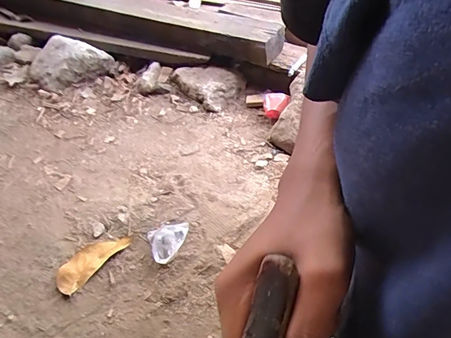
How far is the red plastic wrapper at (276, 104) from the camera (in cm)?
71.6
